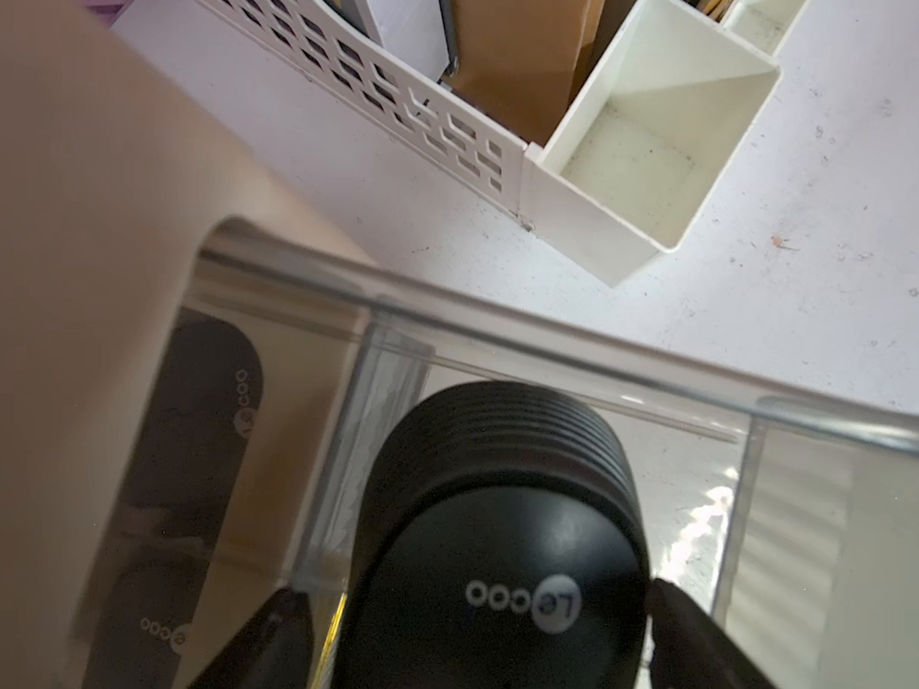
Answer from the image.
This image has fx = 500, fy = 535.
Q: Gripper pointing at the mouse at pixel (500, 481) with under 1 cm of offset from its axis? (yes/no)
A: no
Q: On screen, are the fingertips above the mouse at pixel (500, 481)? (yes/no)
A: no
